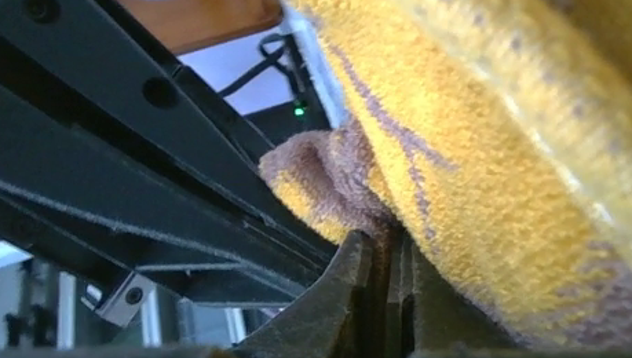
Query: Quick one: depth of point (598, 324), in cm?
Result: 8.0 cm
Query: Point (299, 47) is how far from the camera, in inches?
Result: 19.0 in
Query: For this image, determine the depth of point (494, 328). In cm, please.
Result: 8.7 cm
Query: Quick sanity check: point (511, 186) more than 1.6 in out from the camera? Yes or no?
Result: yes
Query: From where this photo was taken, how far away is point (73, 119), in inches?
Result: 6.5 in
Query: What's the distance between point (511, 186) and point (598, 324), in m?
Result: 0.023 m
